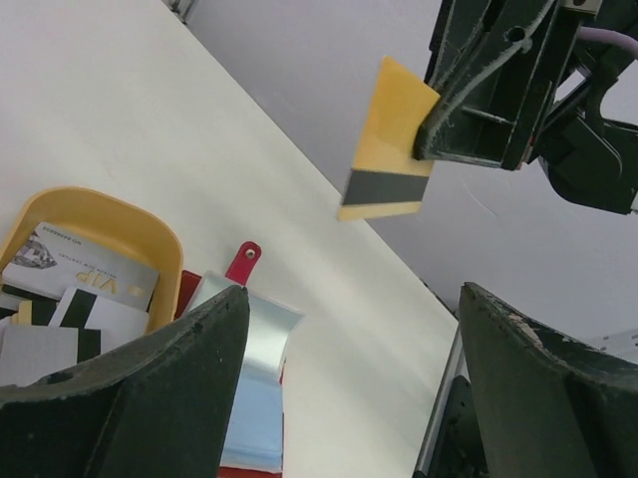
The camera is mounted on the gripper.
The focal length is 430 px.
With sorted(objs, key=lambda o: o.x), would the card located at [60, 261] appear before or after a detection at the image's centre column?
before
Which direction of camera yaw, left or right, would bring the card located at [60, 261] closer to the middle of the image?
left
